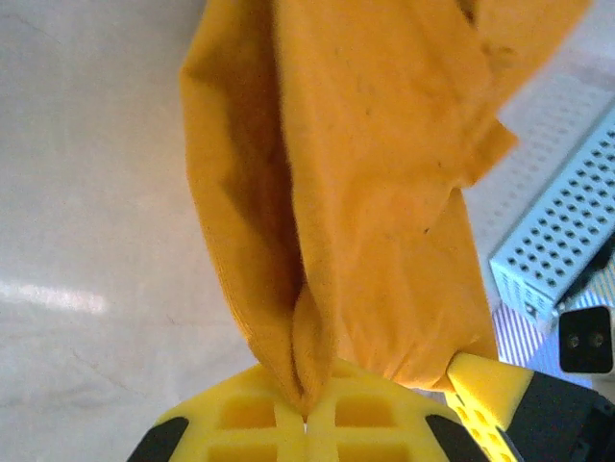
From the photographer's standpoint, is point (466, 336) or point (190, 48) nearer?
point (190, 48)

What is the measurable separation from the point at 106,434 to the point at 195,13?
0.21m

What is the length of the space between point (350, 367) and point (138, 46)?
4.61 inches

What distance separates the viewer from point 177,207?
0.16 metres

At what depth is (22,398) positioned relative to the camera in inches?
6.28

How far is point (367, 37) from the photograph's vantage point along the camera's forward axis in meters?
0.16

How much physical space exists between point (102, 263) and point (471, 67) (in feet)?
0.70

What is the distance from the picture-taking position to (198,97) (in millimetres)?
123

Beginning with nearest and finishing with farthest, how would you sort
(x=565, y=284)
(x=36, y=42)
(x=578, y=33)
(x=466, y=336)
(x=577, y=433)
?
(x=36, y=42) < (x=577, y=433) < (x=466, y=336) < (x=578, y=33) < (x=565, y=284)

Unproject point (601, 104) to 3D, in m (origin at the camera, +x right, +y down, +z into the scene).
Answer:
(0.353, -0.151, 0.441)

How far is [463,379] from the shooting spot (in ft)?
0.66

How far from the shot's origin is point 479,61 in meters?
0.21

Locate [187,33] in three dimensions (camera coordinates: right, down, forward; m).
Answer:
(-0.039, -0.068, 0.129)

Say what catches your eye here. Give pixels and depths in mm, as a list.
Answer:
- shirt (365, 192): 186 mm

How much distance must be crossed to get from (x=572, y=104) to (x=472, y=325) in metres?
0.31

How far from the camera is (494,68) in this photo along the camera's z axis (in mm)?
222

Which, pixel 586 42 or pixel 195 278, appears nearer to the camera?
pixel 195 278

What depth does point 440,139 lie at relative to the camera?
0.22 metres
